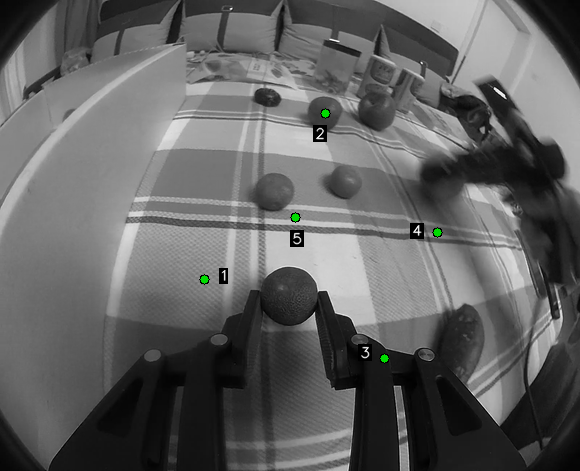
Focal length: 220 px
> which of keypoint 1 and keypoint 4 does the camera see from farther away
keypoint 4
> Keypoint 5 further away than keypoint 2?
no
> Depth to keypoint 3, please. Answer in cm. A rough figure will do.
6
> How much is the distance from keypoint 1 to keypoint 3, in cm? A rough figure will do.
12
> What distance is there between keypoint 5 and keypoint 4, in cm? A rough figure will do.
17
